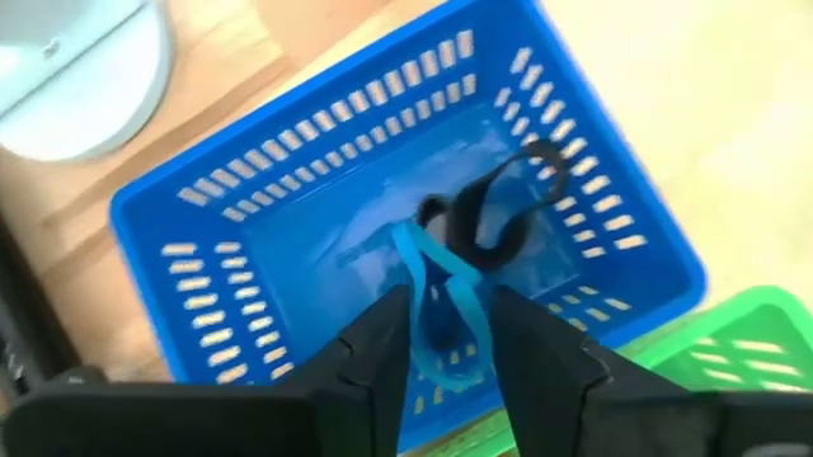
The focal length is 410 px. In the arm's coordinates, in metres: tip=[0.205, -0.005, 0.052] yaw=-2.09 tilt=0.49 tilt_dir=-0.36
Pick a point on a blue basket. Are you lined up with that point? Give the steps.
Blue basket: pixel (255, 221)
Where the gripper would land: (447, 298)
Error right in the picture: about -0.084 m
Error up in the picture: about 0.034 m
Picture right, in the arm's axes = (cos(yaw), sin(yaw)) = (cos(-2.09), sin(-2.09)) = (-0.496, -0.868)
Picture up, in the arm's axes = (-sin(yaw), cos(yaw)) = (0.868, -0.496)
Move = error right * picture right + error up * picture up = -0.084 * (-0.496, -0.868) + 0.034 * (0.868, -0.496) = (0.071, 0.056) m
Goal = tip + move = (0.205, -0.005) + (0.071, 0.056) = (0.276, 0.051) m
Length of the move = sqrt(0.071^2 + 0.056^2) = 0.090 m
Lined up (within 0.02 m)? 0.090 >= 0.02, so no
